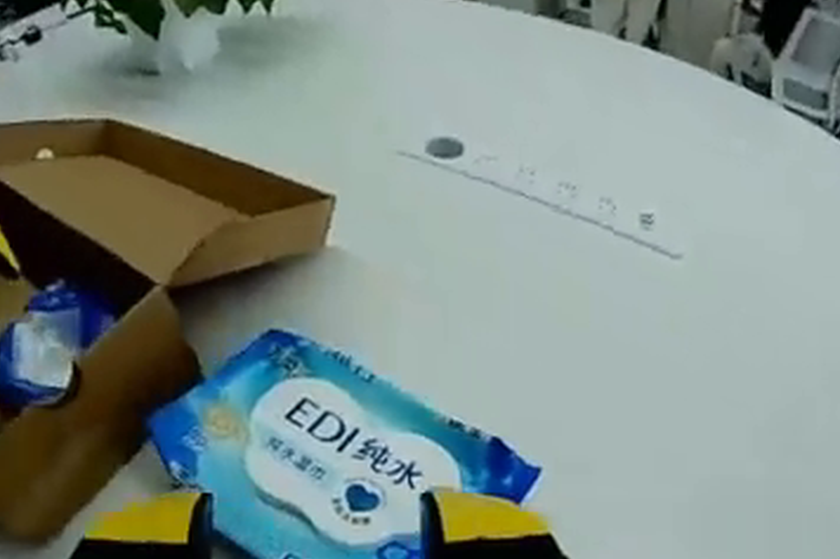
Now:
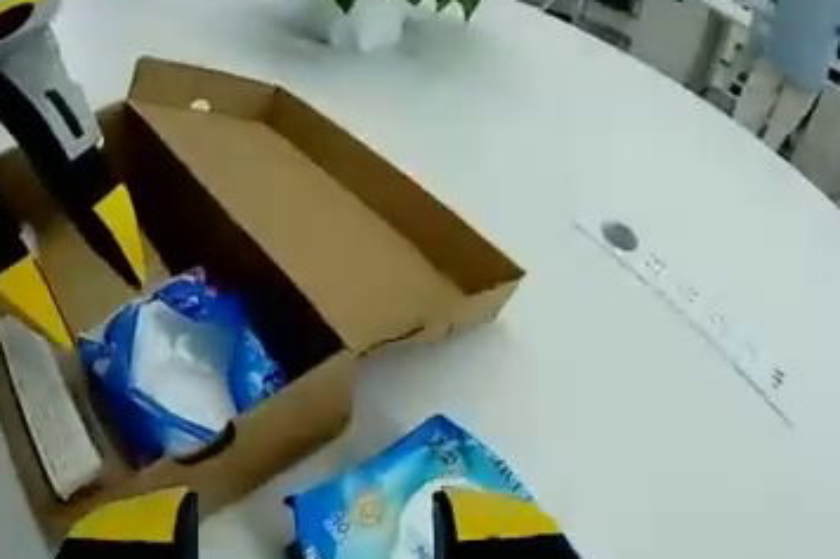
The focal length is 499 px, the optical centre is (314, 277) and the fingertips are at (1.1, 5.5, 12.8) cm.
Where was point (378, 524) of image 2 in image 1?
[234, 434]
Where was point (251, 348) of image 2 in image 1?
[103, 323]
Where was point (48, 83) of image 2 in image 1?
out of view
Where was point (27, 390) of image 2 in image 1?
out of view
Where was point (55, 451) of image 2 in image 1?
out of view
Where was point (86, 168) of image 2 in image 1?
out of view
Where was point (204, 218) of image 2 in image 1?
[64, 245]
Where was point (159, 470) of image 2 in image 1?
[28, 418]
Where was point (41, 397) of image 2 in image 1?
out of view
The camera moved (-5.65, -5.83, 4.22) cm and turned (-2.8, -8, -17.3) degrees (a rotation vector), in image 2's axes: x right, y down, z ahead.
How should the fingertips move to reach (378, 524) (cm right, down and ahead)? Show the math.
Same point in image 1: (234, 434)
Lens distortion: too large to triangulate
Depth by eye: about 20.7 cm
Right of the camera: about 3.0 cm
Down from the camera: about 11.4 cm
From the fingertips = (right, down, depth) - fingertips = (3.0, 11.4, 20.7) - (1.1, 5.5, 12.8) = (1.9, 5.9, 7.9) cm
Between the fingers? no
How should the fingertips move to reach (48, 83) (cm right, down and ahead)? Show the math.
Same point in image 1: out of view, so can't triangulate
Depth by eye: about 18.8 cm
Right of the camera: about -11.9 cm
Down from the camera: about -8.7 cm
From the fingertips = (right, down, depth) - fingertips = (-11.9, -8.7, 18.8) - (1.1, 5.5, 12.8) = (-13.0, -14.2, 6.0) cm
Between the fingers? no
